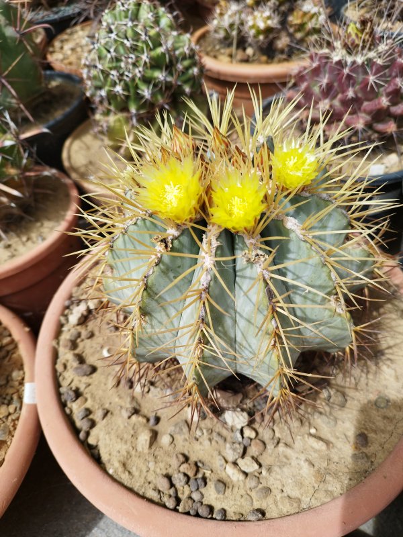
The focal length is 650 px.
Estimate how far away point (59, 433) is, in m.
0.40
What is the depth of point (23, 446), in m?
0.42
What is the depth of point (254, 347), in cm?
36.0
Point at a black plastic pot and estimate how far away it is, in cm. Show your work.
Position in the image: (59, 124)
Edges: (46, 164), (76, 76)
Size in the image = √((76 − 46)² + (164 − 76)²) = 93 px
Physical size ≈ 8.5 cm
Depth = focal length × physical size / size in the image = 650 × 8.5 / 93 = 59.4 cm
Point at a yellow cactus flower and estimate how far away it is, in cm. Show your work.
Position in the image: (170, 189)
Edges: (138, 176), (199, 203)
Size in the image = √((199 − 138)² + (203 − 176)²) = 67 px
Physical size ≈ 3.6 cm
Depth = focal length × physical size / size in the image = 650 × 3.6 / 67 = 34.9 cm
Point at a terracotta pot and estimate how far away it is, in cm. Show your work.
Position in the image: (244, 76)
Edges: (204, 68), (285, 84)
Size in the image = √((285 − 204)² + (84 − 68)²) = 83 px
Physical size ≈ 7.6 cm
Depth = focal length × physical size / size in the image = 650 × 7.6 / 83 = 59.5 cm
